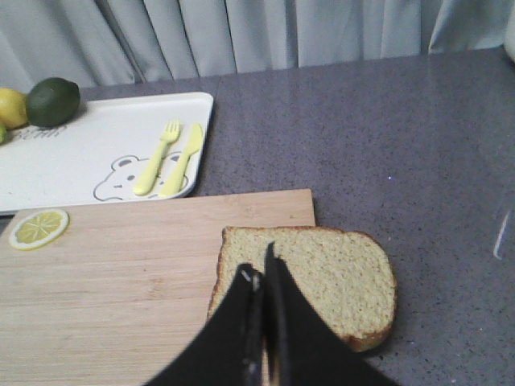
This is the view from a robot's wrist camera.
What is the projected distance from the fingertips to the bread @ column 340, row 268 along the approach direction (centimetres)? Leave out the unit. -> 17.8
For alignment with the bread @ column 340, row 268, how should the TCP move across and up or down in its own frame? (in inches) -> right by 2.6, down by 4.2
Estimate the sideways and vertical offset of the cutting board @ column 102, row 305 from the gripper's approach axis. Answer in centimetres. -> left by 13.3, down by 14.4
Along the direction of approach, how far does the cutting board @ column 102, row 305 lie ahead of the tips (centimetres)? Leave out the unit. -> 18.1
